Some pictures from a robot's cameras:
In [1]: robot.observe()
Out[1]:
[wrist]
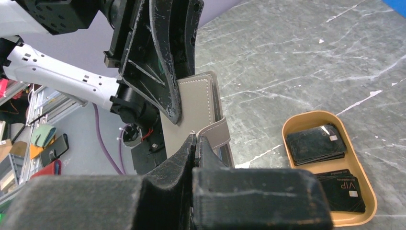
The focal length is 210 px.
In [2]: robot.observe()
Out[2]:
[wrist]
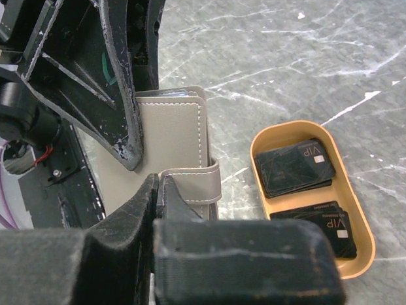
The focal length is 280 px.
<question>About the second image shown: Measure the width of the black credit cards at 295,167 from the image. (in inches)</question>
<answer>2.4 inches.</answer>
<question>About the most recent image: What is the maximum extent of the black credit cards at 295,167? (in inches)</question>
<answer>3.5 inches.</answer>
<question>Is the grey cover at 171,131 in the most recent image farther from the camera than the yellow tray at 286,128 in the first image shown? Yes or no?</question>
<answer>No.</answer>
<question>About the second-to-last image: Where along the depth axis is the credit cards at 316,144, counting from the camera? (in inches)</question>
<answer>14.8 inches.</answer>
